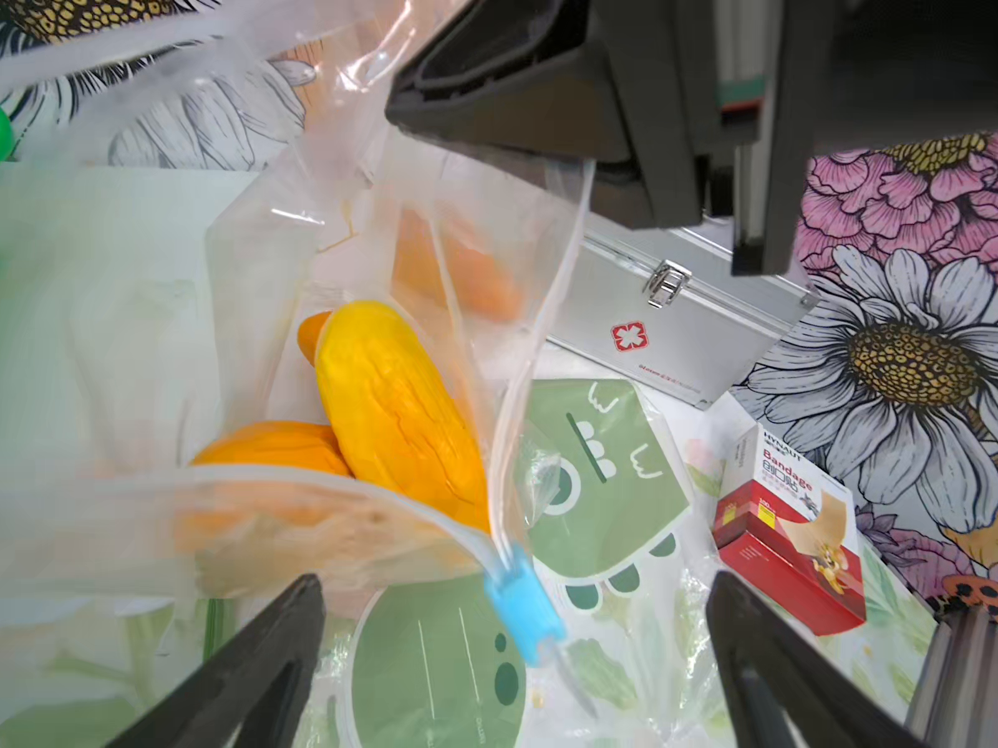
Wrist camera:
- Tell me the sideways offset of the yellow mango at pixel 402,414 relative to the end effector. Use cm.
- 5.0 cm left
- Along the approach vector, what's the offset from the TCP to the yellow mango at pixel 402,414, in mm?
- 86 mm
